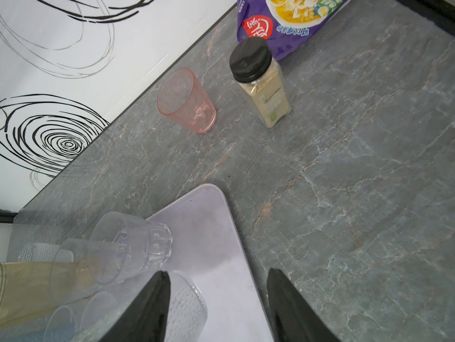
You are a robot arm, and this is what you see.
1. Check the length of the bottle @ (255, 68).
Best guess, 10.1 centimetres.
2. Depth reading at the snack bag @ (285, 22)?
Depth: 29.9 centimetres.
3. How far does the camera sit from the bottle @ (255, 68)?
18.7 centimetres.
